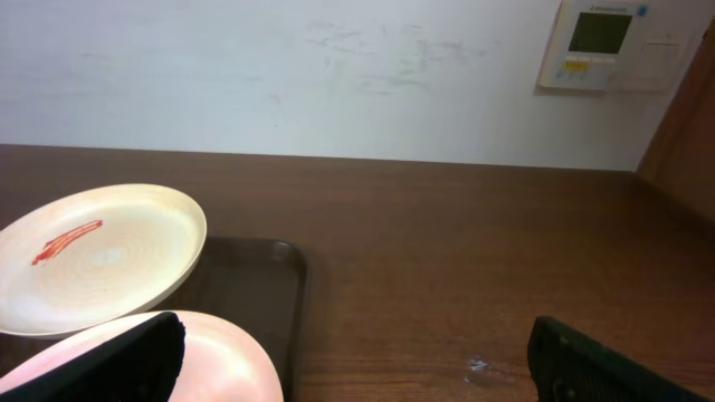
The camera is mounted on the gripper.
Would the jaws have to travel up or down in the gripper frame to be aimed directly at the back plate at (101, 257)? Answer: Shift down.
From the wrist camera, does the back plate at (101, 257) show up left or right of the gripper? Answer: Easy: left.
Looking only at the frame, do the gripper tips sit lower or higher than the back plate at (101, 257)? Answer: The gripper tips are lower in the frame.
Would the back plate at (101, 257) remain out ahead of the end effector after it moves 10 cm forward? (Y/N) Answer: Y
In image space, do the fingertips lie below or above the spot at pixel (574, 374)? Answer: In the image, the fingertips are above the spot at pixel (574, 374).
